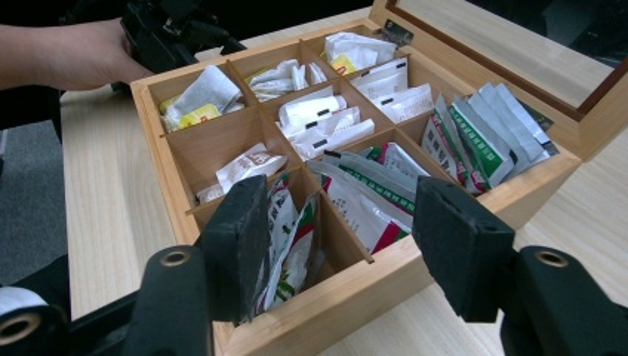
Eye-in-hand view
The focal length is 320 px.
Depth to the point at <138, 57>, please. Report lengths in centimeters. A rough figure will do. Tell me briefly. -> Measured from the camera, the point at <138, 57> is 31 cm away.
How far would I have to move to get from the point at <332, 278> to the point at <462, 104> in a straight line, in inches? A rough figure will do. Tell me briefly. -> Measured point to point, the point at <332, 278> and the point at <462, 104> are 6 in apart.
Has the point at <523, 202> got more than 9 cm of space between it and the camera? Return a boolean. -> true
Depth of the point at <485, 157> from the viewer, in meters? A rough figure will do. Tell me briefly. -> From the lens, the point at <485, 157> is about 0.19 m away.
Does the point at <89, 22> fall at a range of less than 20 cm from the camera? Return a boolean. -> false
